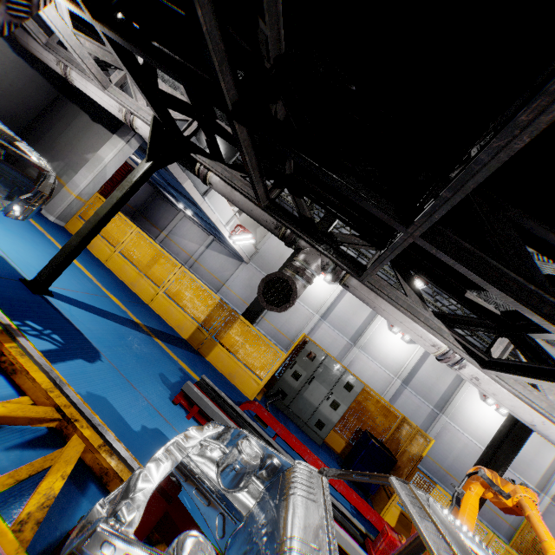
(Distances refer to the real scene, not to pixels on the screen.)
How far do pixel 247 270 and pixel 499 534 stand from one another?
1047 inches

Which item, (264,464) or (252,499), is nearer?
(252,499)

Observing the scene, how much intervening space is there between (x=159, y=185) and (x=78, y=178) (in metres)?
12.8

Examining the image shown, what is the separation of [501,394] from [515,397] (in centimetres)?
16

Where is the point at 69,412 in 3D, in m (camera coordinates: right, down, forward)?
(-2.01, 1.31, 2.69)

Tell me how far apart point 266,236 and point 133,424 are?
22.7m

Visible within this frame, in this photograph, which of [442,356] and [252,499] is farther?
[442,356]

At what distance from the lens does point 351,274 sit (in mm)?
4230

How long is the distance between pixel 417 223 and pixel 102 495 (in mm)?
3515

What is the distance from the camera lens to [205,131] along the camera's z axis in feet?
16.3

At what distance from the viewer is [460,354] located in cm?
383

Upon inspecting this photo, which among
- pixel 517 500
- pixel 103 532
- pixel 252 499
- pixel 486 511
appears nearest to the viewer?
pixel 103 532

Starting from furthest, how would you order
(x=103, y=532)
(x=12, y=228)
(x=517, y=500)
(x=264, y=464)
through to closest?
(x=12, y=228), (x=517, y=500), (x=264, y=464), (x=103, y=532)

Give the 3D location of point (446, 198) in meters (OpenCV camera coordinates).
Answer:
(1.00, -0.47, 1.64)

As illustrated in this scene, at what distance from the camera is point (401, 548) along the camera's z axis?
2.48 metres

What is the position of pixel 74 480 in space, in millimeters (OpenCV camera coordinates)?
(-1766, 1766, 2410)

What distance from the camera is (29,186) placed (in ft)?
12.2

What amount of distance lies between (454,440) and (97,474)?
25811 millimetres

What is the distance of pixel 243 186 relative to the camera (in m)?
4.67

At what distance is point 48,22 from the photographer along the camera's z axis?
4.16 m

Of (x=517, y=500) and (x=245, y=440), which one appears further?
(x=517, y=500)

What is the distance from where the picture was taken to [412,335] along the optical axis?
4.18 m

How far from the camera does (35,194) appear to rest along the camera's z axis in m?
3.68
